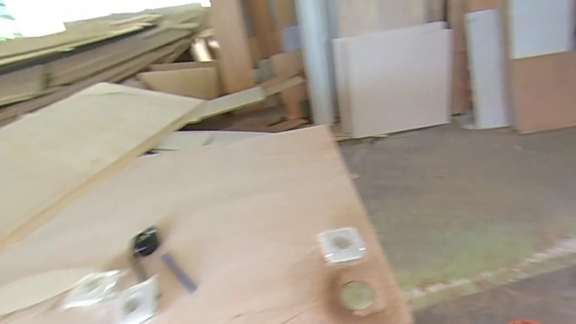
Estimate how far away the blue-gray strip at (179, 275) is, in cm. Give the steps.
Opposite edges: (163, 254), (195, 291)
True span: about 10.9 cm
Span in pixels = sqrt((195 - 163)^2 + (291 - 254)^2) = 49 px
Focal length: about 330 px
Distance = focal length * true span / span in pixels = 330 * 10.9 / 49 = 73.4 cm
